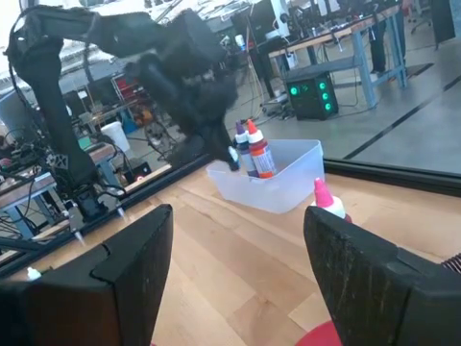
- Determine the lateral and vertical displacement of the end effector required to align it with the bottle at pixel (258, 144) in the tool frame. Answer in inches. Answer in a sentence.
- To center the bottle at pixel (258, 144) on the tool axis, the gripper moves 3 inches right and 3 inches down.
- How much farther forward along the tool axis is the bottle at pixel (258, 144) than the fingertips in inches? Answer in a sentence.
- The gripper's remaining advance to be level with the bottle at pixel (258, 144) is 15 inches.
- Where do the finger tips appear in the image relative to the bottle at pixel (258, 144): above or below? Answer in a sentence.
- In the image, the finger tips are below the bottle at pixel (258, 144).
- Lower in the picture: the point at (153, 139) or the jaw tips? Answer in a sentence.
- The jaw tips are lower in the picture.
